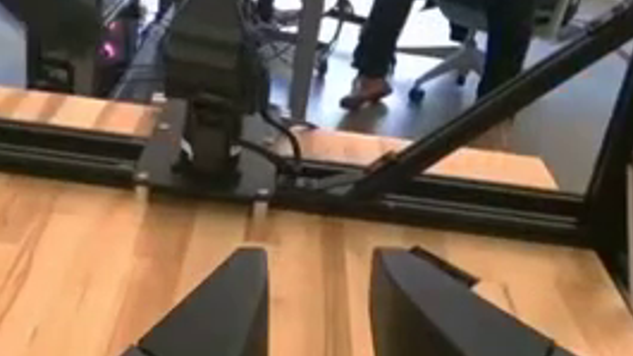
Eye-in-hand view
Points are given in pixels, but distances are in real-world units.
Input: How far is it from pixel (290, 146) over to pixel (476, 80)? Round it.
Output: about 268 cm
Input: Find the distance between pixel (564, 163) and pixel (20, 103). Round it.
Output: about 236 cm
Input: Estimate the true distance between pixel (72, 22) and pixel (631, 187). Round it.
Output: about 53 cm
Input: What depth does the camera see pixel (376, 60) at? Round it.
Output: about 303 cm
